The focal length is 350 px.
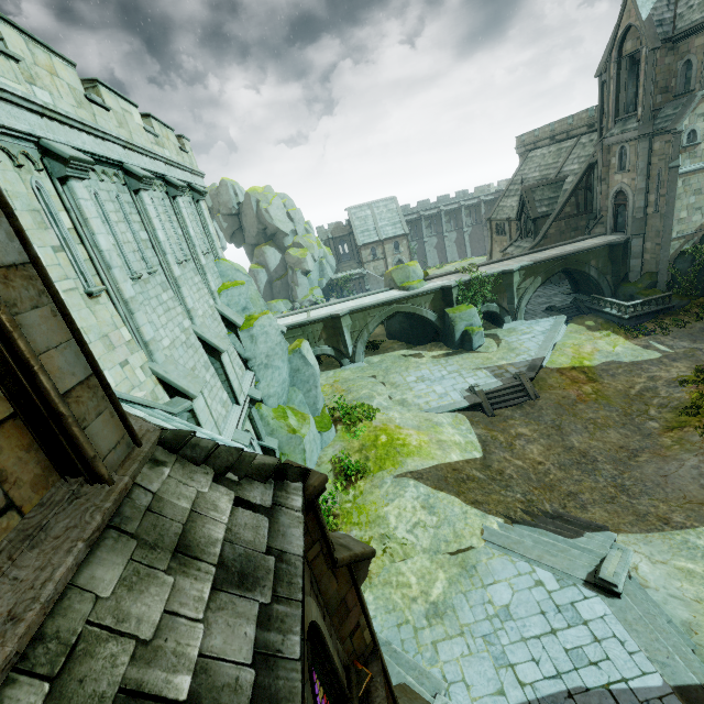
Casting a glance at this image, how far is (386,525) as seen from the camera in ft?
46.7

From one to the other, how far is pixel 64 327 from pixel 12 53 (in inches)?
316

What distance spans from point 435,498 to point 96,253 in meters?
14.3

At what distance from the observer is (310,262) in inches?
2176

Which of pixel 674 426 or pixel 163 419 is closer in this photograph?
pixel 163 419

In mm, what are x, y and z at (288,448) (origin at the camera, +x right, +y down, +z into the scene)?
(-2931, 4460, 16312)

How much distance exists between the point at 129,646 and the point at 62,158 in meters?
8.89

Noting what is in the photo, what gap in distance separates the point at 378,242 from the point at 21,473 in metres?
59.5

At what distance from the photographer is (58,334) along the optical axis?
268cm

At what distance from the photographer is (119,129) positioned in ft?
34.2

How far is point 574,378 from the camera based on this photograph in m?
22.7

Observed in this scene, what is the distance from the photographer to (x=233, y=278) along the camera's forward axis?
17.6m

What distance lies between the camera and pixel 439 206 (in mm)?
61688

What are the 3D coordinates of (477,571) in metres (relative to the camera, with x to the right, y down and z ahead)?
(4.36, 7.59, 12.18)

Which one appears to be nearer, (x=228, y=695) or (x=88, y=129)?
(x=228, y=695)

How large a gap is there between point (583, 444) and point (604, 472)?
173 cm

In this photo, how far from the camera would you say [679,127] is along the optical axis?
24062mm

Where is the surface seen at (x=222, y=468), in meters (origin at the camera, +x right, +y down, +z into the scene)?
(-1.36, 1.22, 3.70)

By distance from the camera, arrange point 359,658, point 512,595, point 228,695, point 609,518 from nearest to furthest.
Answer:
point 228,695, point 359,658, point 512,595, point 609,518

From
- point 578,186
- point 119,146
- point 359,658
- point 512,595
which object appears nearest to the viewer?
point 359,658

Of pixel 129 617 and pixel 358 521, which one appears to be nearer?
pixel 129 617

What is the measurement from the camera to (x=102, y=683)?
6.18ft

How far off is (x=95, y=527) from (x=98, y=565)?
262mm
